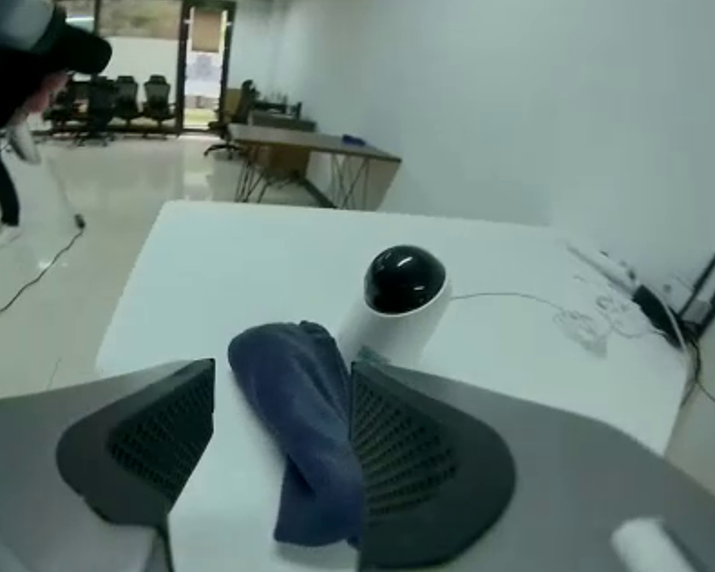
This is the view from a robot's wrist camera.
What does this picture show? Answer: A gripper's two jaws are over a white table holding a folded cloth and a white cylindrical object with a shiny black dome, with more furniture and chairs in the room behind.
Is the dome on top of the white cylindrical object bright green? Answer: No, it's black.
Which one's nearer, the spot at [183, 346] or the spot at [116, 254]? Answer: The spot at [183, 346].
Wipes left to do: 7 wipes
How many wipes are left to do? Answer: 7 wipes
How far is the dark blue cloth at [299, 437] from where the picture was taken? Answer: 13.6 cm.
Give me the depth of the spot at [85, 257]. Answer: 103.0 cm.
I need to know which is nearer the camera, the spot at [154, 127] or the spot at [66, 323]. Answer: The spot at [66, 323].
